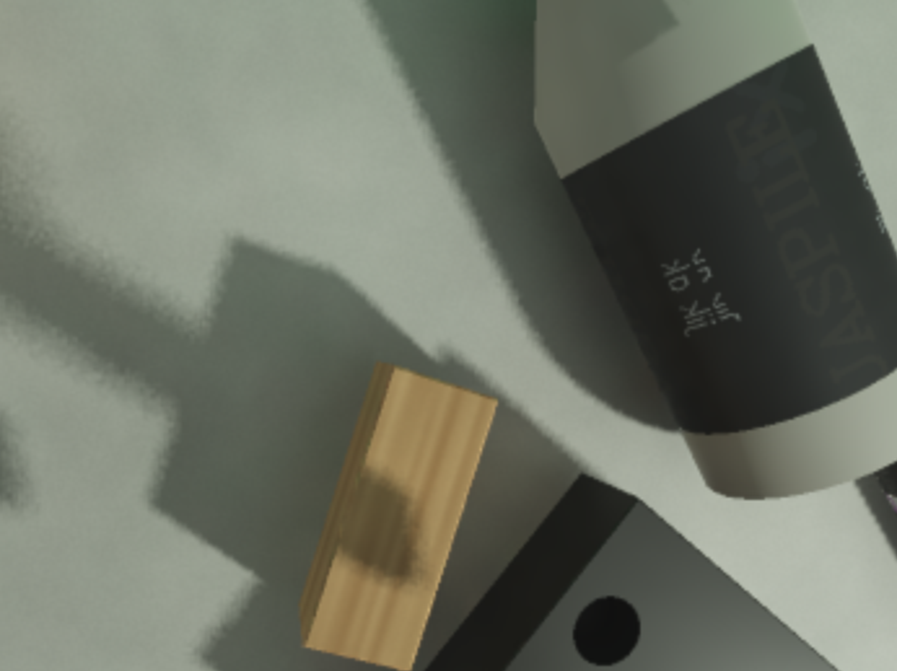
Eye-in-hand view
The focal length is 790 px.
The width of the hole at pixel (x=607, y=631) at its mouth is 0.6 inches.
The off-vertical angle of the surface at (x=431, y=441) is 90°.
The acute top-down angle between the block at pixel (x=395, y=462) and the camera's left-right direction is 72°.
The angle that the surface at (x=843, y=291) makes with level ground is 0°.
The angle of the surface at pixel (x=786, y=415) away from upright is 50°.
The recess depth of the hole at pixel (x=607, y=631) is 0.6 inches.
